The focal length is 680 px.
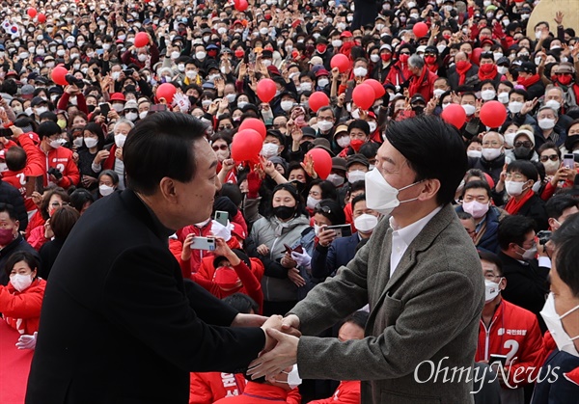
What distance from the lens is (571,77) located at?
997 cm

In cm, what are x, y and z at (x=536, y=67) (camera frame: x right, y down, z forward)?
(391, -214, 1076)

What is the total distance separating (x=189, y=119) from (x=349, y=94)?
8.91m

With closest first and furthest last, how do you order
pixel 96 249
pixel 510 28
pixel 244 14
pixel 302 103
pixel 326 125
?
pixel 96 249 < pixel 326 125 < pixel 302 103 < pixel 510 28 < pixel 244 14

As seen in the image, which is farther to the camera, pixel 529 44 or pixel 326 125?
pixel 529 44

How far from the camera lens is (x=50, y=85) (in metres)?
14.9

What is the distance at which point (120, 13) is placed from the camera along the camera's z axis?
70.0ft

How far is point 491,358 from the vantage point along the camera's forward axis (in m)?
4.11

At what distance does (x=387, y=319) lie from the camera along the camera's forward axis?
2.29 metres

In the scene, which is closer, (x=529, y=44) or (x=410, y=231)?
(x=410, y=231)

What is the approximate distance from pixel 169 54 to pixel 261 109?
5700 mm

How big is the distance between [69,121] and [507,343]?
7897 millimetres

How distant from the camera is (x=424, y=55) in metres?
12.1

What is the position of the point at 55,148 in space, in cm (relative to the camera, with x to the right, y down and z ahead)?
(-286, -65, 830)

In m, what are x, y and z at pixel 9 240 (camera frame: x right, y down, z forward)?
(-2.38, 0.33, 5.77)

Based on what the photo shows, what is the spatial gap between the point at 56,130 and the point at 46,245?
2.85 metres

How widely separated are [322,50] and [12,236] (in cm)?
982

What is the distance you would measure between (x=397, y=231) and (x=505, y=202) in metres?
4.53

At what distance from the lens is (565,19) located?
14.6 metres

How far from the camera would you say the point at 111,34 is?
19328 mm

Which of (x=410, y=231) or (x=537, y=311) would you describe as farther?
(x=537, y=311)

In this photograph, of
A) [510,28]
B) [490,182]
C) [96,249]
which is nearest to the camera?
[96,249]

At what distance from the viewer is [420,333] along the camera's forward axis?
7.02 ft
